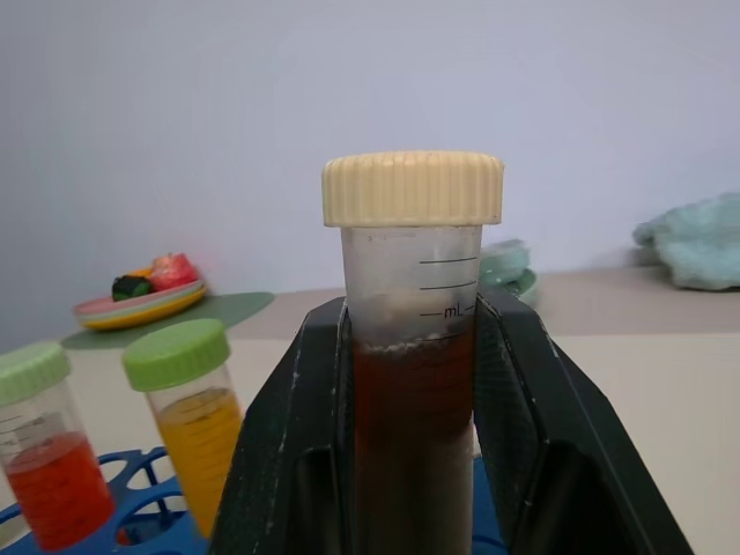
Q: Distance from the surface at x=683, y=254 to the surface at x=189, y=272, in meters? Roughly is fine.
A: 0.67 m.
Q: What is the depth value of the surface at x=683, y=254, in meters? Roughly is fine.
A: 0.40 m.
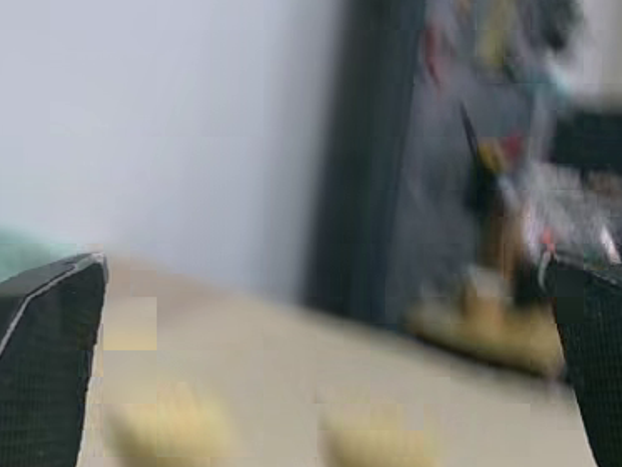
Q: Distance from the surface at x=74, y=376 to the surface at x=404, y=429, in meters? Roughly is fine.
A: 0.14 m.
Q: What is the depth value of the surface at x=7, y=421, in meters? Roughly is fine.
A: 0.07 m.
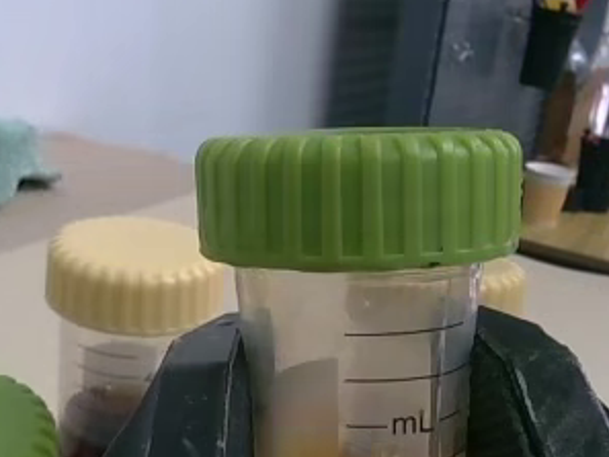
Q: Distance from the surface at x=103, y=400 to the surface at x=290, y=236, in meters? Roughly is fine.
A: 0.10 m.
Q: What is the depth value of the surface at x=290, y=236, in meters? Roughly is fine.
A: 0.07 m.
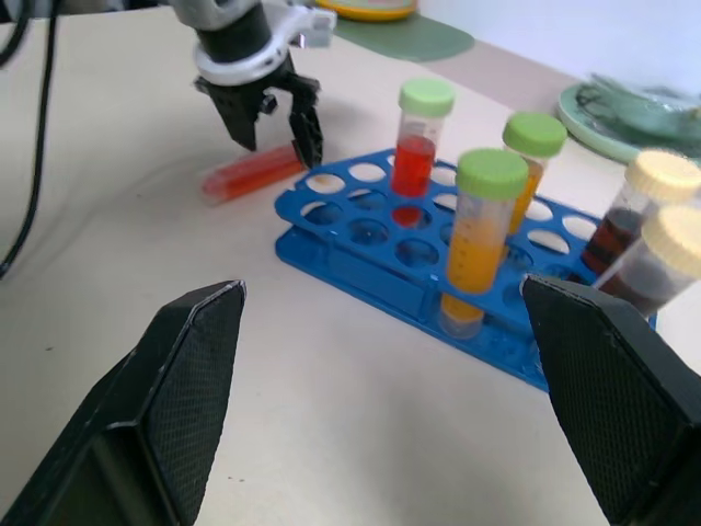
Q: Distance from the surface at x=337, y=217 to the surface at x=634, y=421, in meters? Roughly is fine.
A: 0.23 m.
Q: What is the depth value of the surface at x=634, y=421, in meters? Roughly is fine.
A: 0.06 m.
